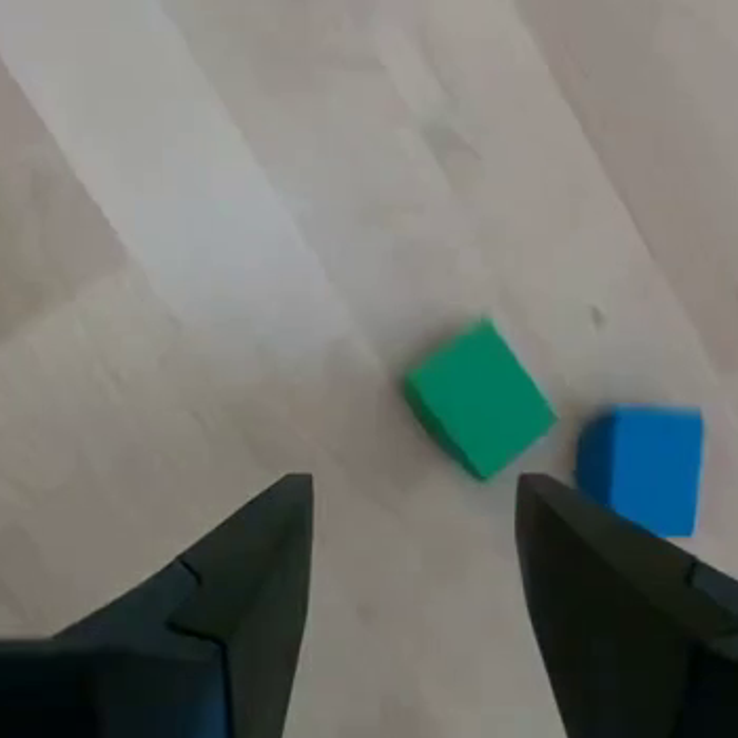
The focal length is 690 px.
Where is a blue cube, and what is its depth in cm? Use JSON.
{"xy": [642, 467], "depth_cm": 20.0}
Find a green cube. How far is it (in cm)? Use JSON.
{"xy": [479, 395], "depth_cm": 19.4}
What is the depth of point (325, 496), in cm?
20.8
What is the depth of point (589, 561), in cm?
7.7
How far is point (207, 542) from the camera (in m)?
0.079
